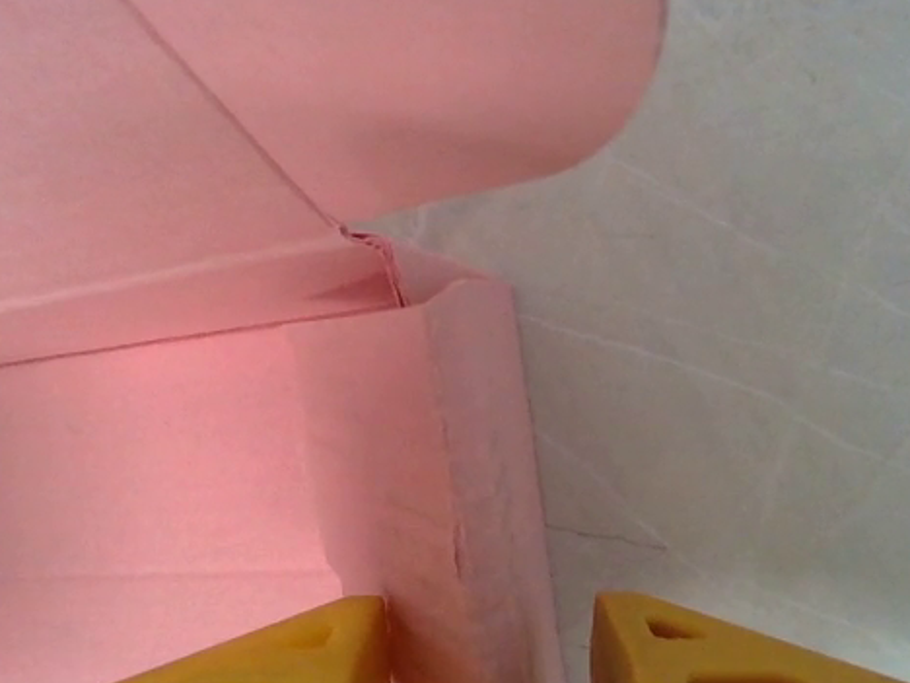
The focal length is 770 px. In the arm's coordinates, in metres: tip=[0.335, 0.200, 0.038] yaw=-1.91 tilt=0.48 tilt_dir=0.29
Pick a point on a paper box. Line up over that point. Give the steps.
Paper box: pixel (170, 409)
Where the gripper would land: (487, 637)
Offset right in the image ≈ -0.064 m
Offset up in the image ≈ 0.022 m
Image right, in the arm's axes = (cos(yaw), sin(yaw)) = (cos(-1.91), sin(-1.91)) = (-0.333, -0.943)
Image up, in the arm's axes = (-sin(yaw), cos(yaw)) = (0.943, -0.333)
Move = offset right × image right + offset up × image up = -0.064 × (-0.333, -0.943) + 0.022 × (0.943, -0.333) = (0.042, 0.053) m
Target = tip + move = (0.335, 0.200) + (0.042, 0.053) = (0.377, 0.253) m
Length of the move = √(0.042² + 0.053²) = 0.068 m
Lined up before moving (within 0.02 m)? 0.068 ≥ 0.02, so no
